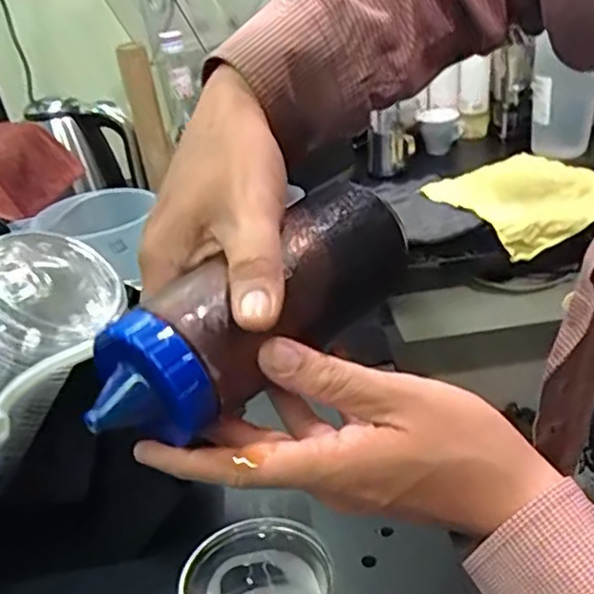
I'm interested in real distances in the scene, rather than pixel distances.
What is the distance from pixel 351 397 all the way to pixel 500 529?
83mm

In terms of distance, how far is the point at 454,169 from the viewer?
1.376 metres

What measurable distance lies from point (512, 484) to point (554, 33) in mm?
268

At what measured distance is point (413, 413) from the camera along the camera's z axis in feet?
0.873

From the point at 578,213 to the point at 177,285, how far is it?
36.98 inches

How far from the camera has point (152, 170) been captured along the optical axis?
42.61 inches

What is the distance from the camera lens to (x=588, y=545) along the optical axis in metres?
0.236

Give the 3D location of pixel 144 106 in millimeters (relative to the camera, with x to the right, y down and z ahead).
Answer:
(-222, -269, 1030)

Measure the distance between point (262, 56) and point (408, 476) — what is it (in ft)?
0.707

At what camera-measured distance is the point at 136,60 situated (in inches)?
38.15

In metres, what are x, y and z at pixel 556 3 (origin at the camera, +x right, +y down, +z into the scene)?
(0.141, -0.153, 0.373)

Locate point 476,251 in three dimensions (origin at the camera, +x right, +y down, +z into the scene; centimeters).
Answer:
(30.3, -6.6, 109.3)

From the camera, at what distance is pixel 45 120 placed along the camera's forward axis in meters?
1.030

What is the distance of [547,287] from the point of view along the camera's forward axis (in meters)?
1.227

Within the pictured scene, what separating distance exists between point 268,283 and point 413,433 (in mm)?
87

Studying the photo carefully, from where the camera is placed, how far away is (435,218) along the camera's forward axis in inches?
44.29

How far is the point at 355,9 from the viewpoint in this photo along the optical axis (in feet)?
1.172

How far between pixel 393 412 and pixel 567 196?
0.991m
